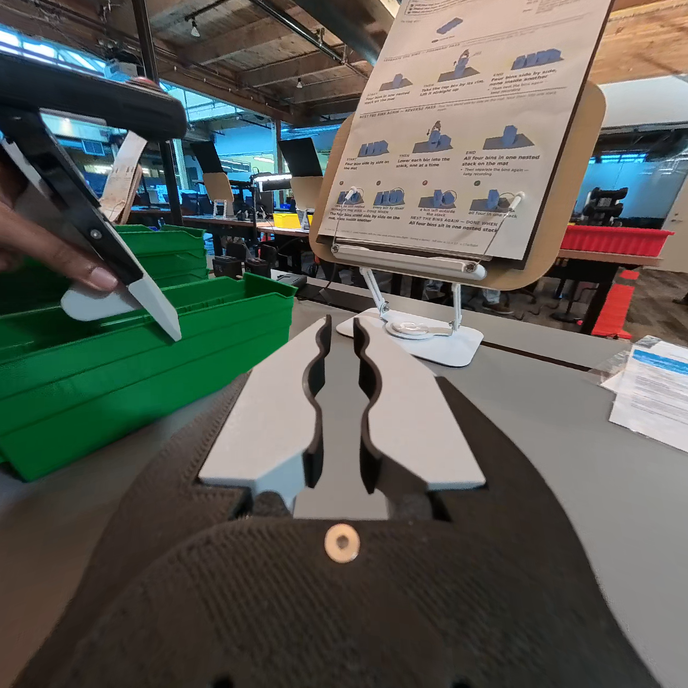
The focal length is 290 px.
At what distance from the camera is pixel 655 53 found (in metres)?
4.30

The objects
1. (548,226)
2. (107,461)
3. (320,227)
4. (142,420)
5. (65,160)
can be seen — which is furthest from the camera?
(320,227)

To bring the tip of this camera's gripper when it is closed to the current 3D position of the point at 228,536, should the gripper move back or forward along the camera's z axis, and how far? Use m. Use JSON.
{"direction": "back", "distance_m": 0.102}

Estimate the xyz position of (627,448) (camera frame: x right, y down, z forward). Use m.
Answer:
(0.270, 0.100, 0.275)

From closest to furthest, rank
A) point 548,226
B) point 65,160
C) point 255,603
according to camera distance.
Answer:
point 255,603 < point 65,160 < point 548,226

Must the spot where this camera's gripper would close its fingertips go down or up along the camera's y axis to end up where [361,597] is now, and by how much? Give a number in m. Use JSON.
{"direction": "down", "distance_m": 0.053}

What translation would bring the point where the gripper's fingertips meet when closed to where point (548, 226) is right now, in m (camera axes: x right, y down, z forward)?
(0.219, -0.112, 0.157)

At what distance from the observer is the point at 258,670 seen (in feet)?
0.12

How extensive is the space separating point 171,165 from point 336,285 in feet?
4.15

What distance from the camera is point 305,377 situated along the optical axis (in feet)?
0.31

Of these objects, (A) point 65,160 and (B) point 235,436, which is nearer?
(B) point 235,436

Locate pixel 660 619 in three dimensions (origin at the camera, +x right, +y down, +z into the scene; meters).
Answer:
(0.174, 0.151, 0.159)

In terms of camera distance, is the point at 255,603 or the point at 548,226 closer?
the point at 255,603

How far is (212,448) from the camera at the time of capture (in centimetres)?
7.1

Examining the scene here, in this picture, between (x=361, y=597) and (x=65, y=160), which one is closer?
(x=361, y=597)

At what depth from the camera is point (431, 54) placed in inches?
15.96

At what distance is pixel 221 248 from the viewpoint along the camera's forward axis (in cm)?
325.8

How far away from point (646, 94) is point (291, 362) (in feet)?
26.81

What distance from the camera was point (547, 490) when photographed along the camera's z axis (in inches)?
2.44

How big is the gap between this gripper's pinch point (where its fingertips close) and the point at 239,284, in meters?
0.30

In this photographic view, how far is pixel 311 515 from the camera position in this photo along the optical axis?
20.4cm

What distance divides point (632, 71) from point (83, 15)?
328.82 inches

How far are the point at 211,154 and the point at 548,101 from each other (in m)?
2.77

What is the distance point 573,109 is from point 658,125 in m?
7.73

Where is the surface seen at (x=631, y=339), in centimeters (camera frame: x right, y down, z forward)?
(242.2, -4.1, 243.4)

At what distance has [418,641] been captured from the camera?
1.57 inches

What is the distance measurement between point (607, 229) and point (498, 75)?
4.390 feet
